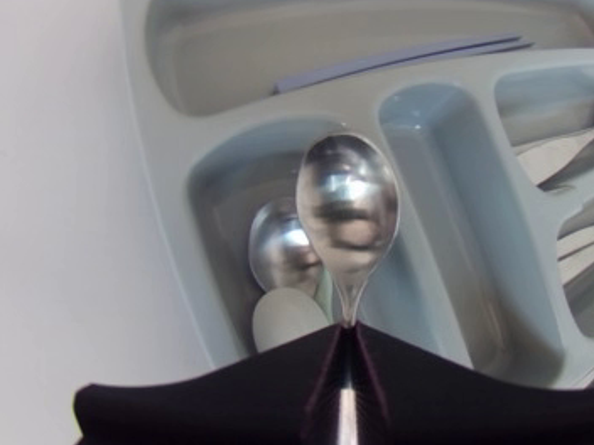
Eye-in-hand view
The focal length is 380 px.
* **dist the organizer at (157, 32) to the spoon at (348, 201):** 11.5 centimetres
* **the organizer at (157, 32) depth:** 14.0 centimetres
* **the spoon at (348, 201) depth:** 9.2 centimetres
